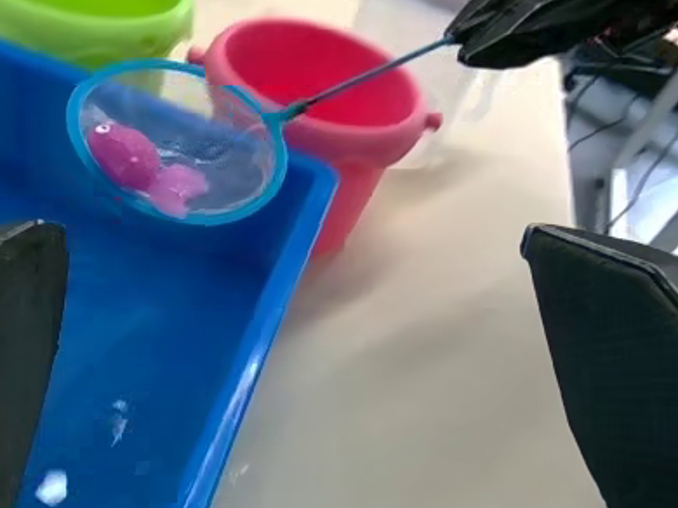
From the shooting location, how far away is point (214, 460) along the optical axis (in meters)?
0.197

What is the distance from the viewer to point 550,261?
3.89 inches

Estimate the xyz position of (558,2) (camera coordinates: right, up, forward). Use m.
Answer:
(0.081, 0.093, 0.268)

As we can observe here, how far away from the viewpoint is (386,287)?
385mm

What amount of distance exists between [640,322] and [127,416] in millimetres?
215

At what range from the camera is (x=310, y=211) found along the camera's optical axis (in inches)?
11.01

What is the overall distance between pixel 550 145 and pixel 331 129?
1.094 ft

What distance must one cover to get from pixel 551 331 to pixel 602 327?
0.015 metres

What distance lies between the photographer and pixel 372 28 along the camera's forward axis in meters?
0.424

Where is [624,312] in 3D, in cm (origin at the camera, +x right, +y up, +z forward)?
(3.2, -0.7, 8.0)

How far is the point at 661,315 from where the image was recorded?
0.074 meters

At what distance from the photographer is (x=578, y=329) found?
9.1cm

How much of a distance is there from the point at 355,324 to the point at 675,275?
0.281 meters

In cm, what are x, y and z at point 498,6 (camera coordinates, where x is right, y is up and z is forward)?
(6.1, 9.6, 27.6)

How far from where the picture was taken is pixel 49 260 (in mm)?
88

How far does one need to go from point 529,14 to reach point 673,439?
0.733ft

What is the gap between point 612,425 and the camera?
0.083 m
